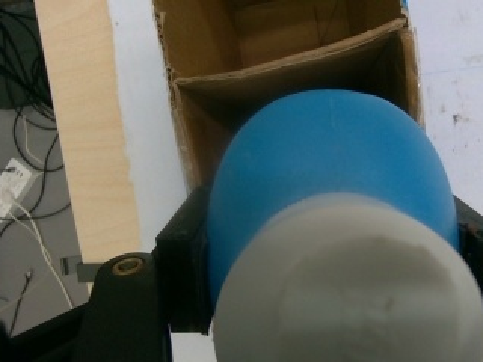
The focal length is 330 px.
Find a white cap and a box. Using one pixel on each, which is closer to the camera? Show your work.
White cap: at (350, 288), depth ≈ 5.1 cm
Box: at (252, 50), depth ≈ 28.8 cm
Depths: 5.1 < 28.8
Answer: white cap
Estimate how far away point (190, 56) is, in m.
0.16
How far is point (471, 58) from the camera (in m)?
0.27
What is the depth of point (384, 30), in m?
0.12
